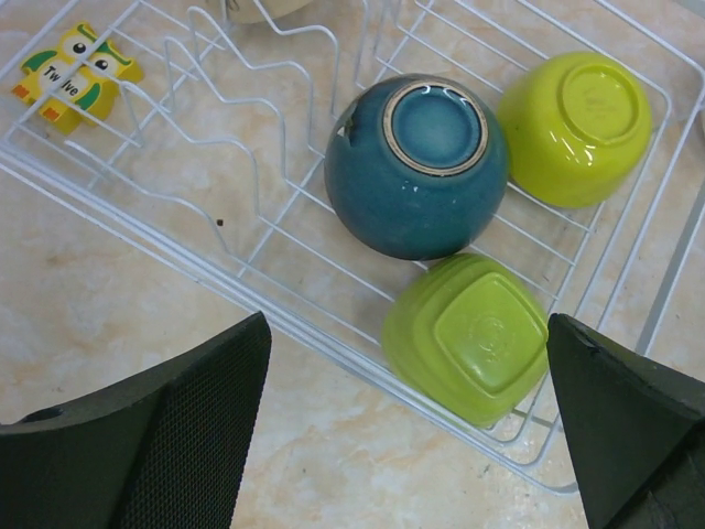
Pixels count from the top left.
In image terms, is the needed movement of the yellow owl toy to the left or to the right to align it with the gripper?
Answer: Right
Would the squarish lime bowl @ (467, 336) need to move right or left in this photo to end up aligned with the gripper?
Answer: Left
If the robot picked up the teal bowl @ (416, 165), which horizontal direction would it need to carry it to reach the yellow owl toy?
Answer: Left
Looking at this image, if the gripper moves 300 millimeters forward, will the fingertips travel beyond the yellow owl toy? (Y/N)
Answer: Y
